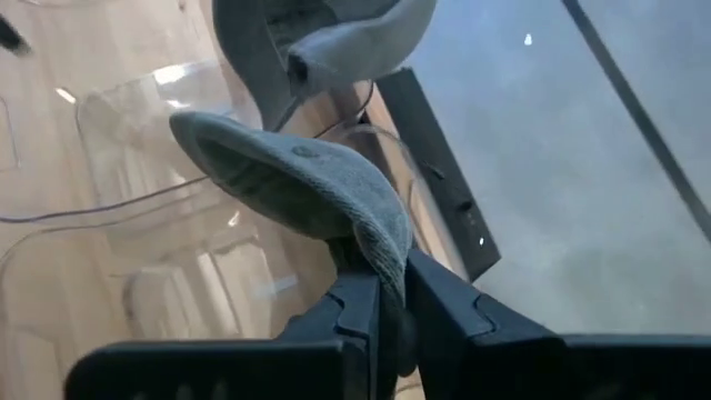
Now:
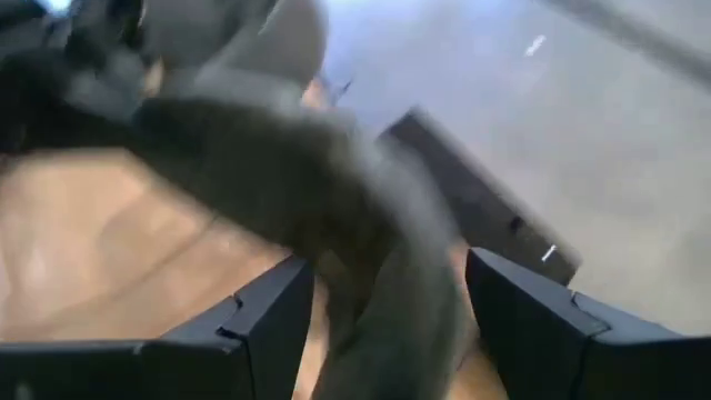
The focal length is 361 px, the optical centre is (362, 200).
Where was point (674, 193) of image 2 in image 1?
[584, 214]
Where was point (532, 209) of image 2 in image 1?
[472, 190]
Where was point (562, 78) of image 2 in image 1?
[541, 80]
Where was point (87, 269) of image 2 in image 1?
[57, 138]
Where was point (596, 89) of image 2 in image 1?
[564, 102]
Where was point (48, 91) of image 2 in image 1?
moved
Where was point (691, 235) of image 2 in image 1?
[582, 251]
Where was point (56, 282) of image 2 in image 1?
[15, 141]
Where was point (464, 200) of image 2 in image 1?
[430, 171]
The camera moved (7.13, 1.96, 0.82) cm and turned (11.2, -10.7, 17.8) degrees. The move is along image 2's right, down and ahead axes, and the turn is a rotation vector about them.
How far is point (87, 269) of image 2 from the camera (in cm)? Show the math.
In image 1: (57, 138)
Lens distortion: small
With the camera's turn undone = (57, 138) rotated by (-11.2, 10.7, -17.8) degrees = (161, 287)
Disparity in x = 161 − 87 = 74 px
Pixels from centre = 161 − 362 = -201 px
Depth = (focal length × move right − pixels from centre × move ahead) / disparity = (361 × 7.13 − (-201) × 0.82) / 74 = (2573.93 − (-164.82)) / 74 = 2738.75 / 74 = 37.0 cm
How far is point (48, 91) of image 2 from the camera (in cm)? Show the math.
In image 1: it moved, so can't triangulate
Estimated depth ≈ 14.9 cm
